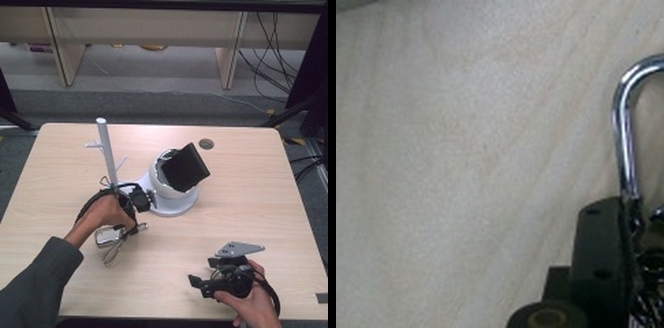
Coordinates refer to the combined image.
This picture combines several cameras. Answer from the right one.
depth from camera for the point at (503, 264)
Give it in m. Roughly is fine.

0.11 m

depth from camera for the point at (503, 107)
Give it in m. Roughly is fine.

0.11 m

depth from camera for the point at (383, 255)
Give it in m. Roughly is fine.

0.12 m

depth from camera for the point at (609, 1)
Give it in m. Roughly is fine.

0.10 m

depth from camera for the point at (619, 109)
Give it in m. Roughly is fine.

0.10 m

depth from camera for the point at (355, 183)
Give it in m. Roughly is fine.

0.12 m

